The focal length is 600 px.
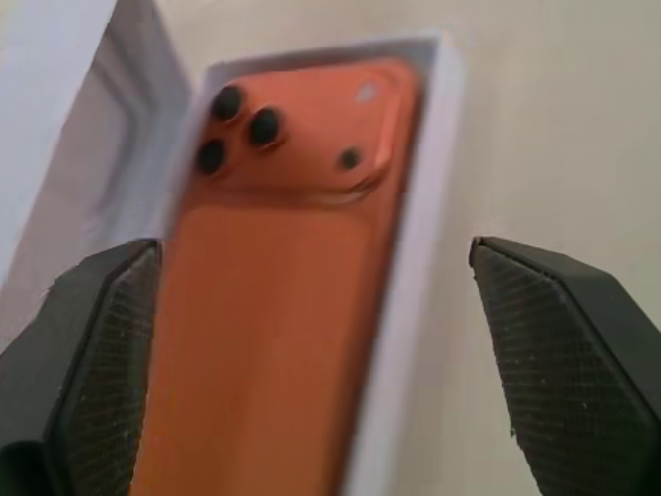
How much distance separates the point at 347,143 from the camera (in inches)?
6.79

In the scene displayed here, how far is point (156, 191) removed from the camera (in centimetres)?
21.0

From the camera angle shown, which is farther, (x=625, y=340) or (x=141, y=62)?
(x=141, y=62)

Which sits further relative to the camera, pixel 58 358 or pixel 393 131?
pixel 393 131

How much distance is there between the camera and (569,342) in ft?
0.247

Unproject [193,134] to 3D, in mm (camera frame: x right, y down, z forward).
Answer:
(-48, -40, 205)

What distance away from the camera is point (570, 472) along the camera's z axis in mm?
76

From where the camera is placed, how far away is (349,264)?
0.525 feet

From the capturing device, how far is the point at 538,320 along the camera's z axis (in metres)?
0.083

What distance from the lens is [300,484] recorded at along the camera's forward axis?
0.458ft

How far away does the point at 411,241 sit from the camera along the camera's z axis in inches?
6.62

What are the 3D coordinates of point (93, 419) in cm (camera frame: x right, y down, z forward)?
(-2.6, 1.9, 6.3)

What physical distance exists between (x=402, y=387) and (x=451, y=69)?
0.297 ft

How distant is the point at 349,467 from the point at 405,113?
0.312ft

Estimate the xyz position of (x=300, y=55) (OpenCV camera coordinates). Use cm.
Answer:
(-1.0, -6.4, 19.6)

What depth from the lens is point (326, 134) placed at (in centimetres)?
17.6

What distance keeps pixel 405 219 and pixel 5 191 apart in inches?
4.08

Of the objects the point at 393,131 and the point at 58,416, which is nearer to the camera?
the point at 58,416

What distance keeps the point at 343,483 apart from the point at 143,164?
128 mm

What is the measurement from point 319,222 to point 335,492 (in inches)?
2.72
